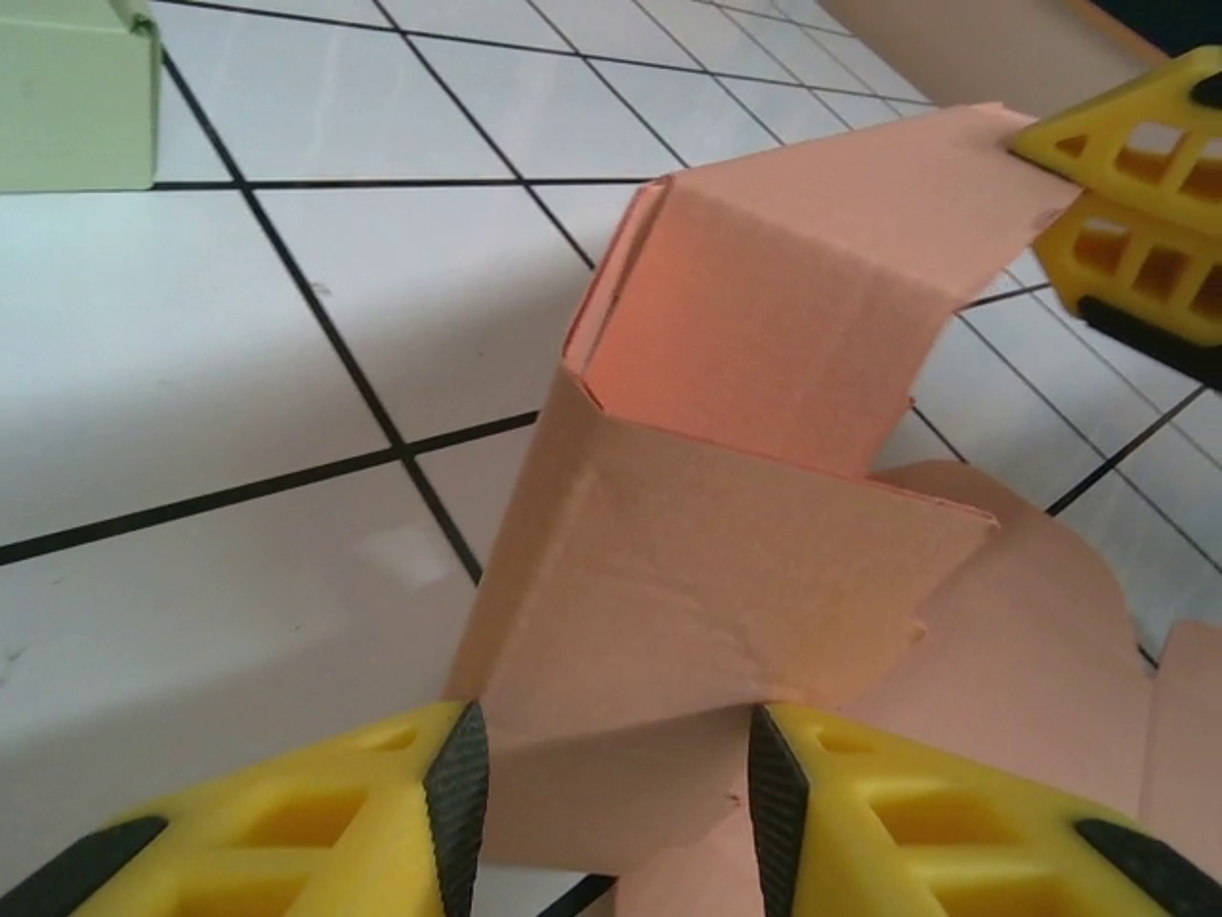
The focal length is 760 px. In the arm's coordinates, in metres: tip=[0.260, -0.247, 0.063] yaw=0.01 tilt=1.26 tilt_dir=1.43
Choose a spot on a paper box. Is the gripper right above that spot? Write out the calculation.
Paper box: pixel (701, 558)
Where the gripper would land: (618, 737)
Gap right in the image ~ -0.005 m, after correcting for the viewing angle (in raw pixels, the point is right of the landing spot)
Gap up in the image ~ 0.005 m
Image right, in the arm's axes = (cos(yaw), sin(yaw)) = (cos(0.01), sin(0.01)) = (1.000, 0.010)
Image up, in the arm's axes = (-sin(yaw), cos(yaw)) = (-0.010, 1.000)
Move = gap right * image right + gap up * image up = -0.005 * (1.000, 0.010) + 0.005 * (-0.010, 1.000) = (-0.005, 0.005) m
New position = tip + move = (0.260, -0.247) + (-0.005, 0.005) = (0.255, -0.242) m
Length of the move = sqrt((-0.005)**2 + 0.005**2) = 0.007 m
Lined up (within 0.02 m)? 0.007 < 0.02, so yes
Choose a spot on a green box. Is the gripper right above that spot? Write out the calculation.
Green box: pixel (79, 58)
Where the gripper would land: (618, 737)
Gap right in the image ~ -0.123 m
Gap up in the image ~ 0.138 m
Image right, in the arm's axes = (cos(yaw), sin(yaw)) = (cos(0.01), sin(0.01)) = (1.000, 0.010)
Image up, in the arm's axes = (-sin(yaw), cos(yaw)) = (-0.010, 1.000)
Move = gap right * image right + gap up * image up = -0.123 * (1.000, 0.010) + 0.138 * (-0.010, 1.000) = (-0.124, 0.137) m
New position = tip + move = (0.260, -0.247) + (-0.124, 0.137) = (0.136, -0.110) m
Length of the move = sqrt((-0.124)**2 + 0.137**2) = 0.185 m
Lined up (within 0.02 m)? 0.185 >= 0.02, so no
